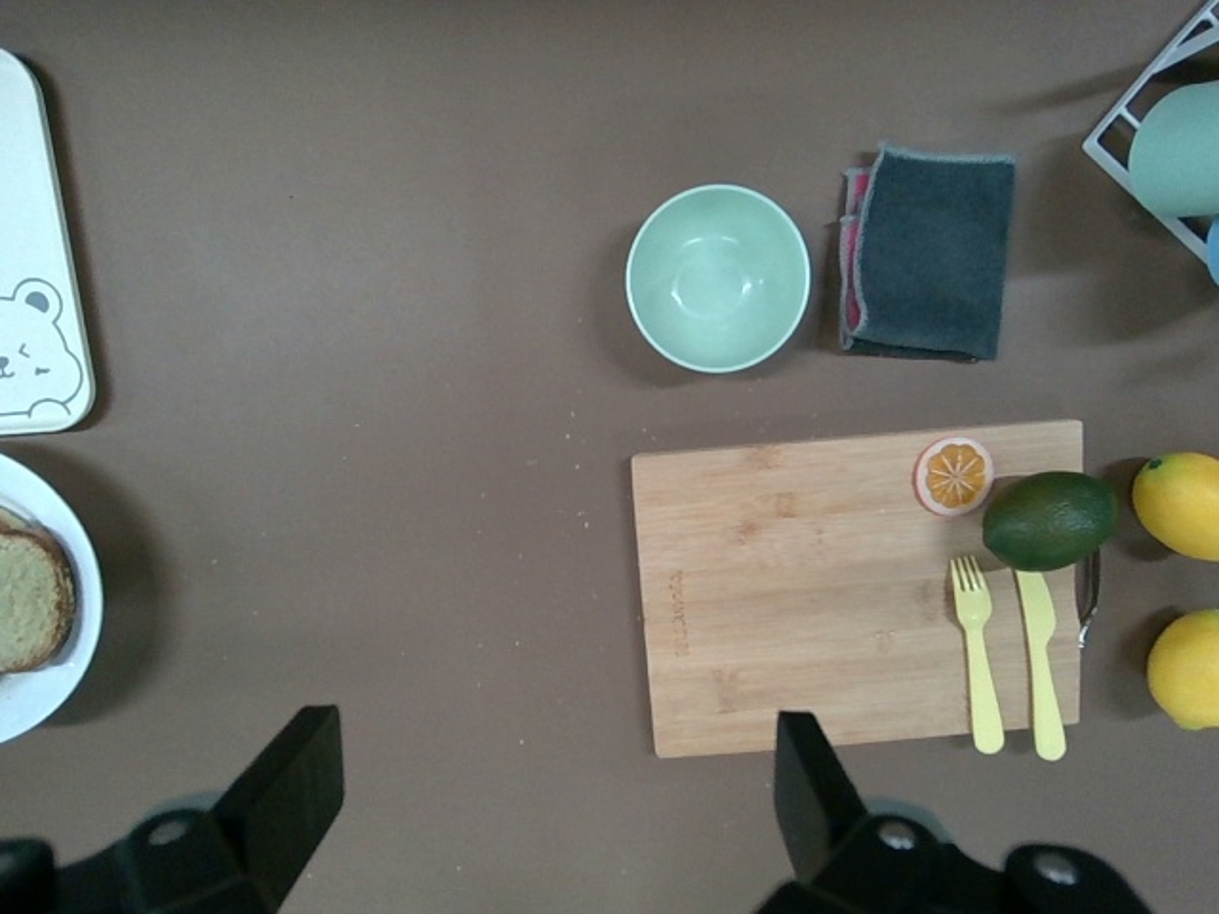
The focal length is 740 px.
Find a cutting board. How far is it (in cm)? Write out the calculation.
Location: (793, 560)
Opposite edges: (855, 438), (880, 740)
Span in pixels = sqrt((880 - 855)**2 + (740 - 438)**2) = 303 px
Actual span ~ 23.6 cm
Depth = focal length * actual span / span in pixels = 740 * 23.6 / 303 = 57.6 cm
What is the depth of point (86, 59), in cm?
50.9
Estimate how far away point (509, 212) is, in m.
0.521
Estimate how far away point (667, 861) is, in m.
0.592
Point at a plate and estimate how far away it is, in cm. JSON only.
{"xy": [31, 695], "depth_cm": 54.3}
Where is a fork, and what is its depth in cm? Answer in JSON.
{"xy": [972, 595], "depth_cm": 53.5}
